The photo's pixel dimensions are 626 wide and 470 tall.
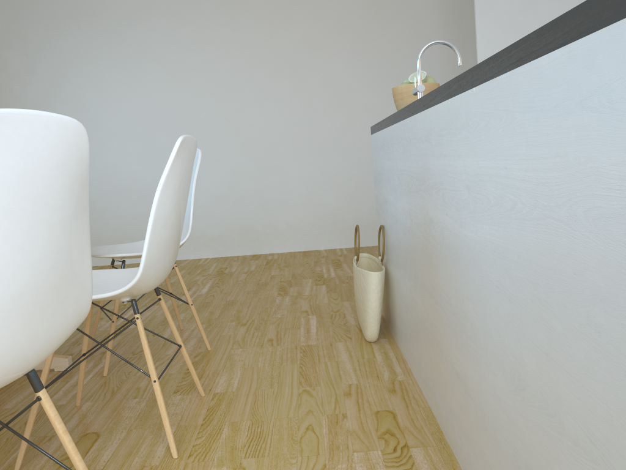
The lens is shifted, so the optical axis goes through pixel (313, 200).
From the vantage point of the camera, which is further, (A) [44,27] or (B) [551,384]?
(A) [44,27]

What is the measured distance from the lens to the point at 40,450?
1.07 meters

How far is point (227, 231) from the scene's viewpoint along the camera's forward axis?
16.3 ft

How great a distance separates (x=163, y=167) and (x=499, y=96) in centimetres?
433

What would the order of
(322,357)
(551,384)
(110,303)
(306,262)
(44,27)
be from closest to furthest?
(551,384)
(322,357)
(110,303)
(306,262)
(44,27)

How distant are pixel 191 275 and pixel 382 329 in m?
2.08

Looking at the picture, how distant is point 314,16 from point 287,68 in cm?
51

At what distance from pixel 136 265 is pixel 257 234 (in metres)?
1.10

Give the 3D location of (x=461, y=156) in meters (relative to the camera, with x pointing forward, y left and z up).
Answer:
(1.16, -0.32, 0.09)

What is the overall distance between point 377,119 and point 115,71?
2393mm

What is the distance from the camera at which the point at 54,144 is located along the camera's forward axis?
2.91 feet

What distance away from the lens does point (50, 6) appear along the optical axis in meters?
4.80

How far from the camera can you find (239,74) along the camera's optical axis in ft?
16.0

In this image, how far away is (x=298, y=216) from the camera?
4.95 m

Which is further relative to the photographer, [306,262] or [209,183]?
[209,183]

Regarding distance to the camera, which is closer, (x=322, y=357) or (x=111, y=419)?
(x=111, y=419)

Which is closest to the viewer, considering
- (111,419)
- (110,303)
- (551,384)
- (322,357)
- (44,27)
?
(551,384)

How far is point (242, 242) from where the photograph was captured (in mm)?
4963

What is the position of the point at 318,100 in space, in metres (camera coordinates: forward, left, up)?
(4.89, -0.05, 0.90)

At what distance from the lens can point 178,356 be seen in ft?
7.68

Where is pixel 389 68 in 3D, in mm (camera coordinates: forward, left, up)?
(4879, -692, 1194)

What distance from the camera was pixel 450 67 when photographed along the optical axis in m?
4.89

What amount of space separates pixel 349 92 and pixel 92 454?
387 cm
